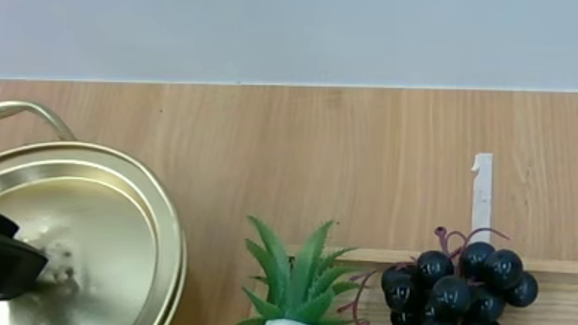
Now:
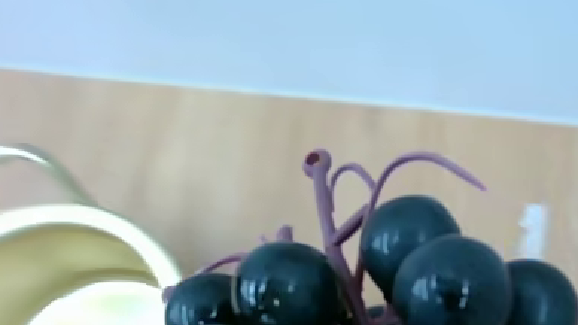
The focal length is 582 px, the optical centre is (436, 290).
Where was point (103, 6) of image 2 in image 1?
[98, 1]
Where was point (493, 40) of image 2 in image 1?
[435, 8]
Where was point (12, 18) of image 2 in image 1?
[13, 21]
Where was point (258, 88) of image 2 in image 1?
[233, 79]
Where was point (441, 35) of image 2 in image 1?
[391, 5]
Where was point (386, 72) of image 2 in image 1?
[346, 50]
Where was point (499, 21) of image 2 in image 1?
out of view
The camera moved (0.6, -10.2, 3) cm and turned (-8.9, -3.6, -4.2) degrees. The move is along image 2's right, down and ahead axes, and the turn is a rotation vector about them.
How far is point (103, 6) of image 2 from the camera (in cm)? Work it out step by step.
Same point in image 1: (98, 1)
Lens distortion: small
Corrected for the turn = (98, 1) rotated by (8.9, 3.6, 4.2) degrees = (142, -135)
Parallax in y = -135 - 6 = -141 px
Pixels from centre = -135 - 290 = -425 px
Depth = (focal length * move down - pixels from centre * move ahead) / parallax = (582 * (-10.2) - (-425) * 3) / (-141) = (-5936.4 - (-1275)) / (-141) = -4661.4 / (-141) = 33.1 cm
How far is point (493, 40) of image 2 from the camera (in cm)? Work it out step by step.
Same point in image 1: (435, 8)
Lens distortion: small
Corrected for the turn = (435, 8) rotated by (8.9, 3.6, 4.2) degrees = (500, -113)
Parallax in y = -113 - 40 = -153 px
Pixels from centre = -113 - 290 = -403 px
Depth = (focal length * move down - pixels from centre * move ahead) / parallax = (582 * (-10.2) - (-403) * 3) / (-153) = (-5936.4 - (-1209)) / (-153) = -4727.4 / (-153) = 30.9 cm
